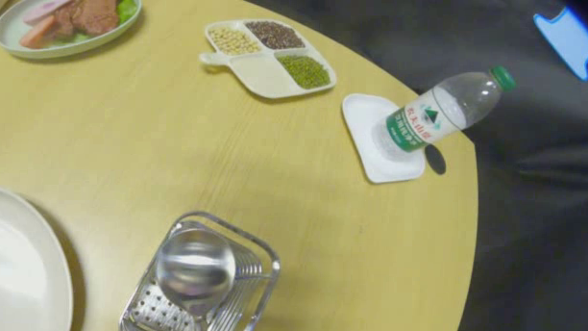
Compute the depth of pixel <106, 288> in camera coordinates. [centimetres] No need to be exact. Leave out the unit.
21
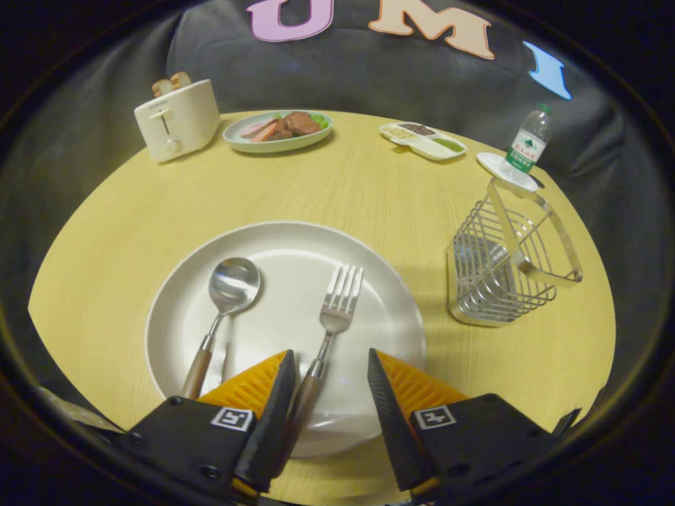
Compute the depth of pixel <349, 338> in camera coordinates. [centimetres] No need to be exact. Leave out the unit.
17
